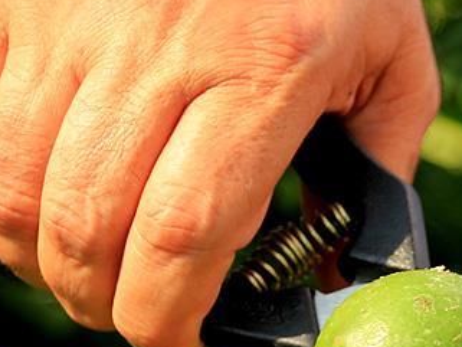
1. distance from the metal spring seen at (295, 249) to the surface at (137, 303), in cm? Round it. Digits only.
5
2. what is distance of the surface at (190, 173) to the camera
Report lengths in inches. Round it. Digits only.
22
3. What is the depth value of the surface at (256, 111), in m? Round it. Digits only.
0.56
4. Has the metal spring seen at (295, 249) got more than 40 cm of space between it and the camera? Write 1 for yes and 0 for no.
1
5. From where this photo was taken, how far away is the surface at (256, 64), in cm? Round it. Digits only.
56
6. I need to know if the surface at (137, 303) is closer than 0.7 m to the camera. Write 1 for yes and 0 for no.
1
